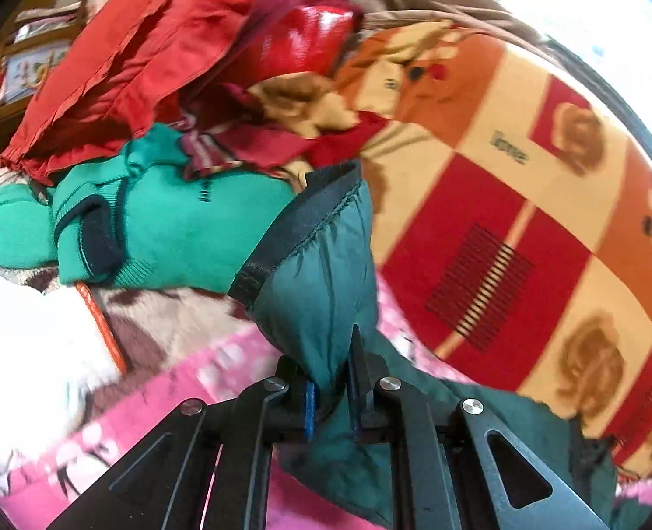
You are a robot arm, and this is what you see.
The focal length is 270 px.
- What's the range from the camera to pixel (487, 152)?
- 30.3 cm
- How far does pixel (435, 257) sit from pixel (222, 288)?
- 24.9 cm
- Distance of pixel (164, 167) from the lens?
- 18.8 cm
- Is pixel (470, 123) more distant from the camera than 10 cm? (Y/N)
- Y
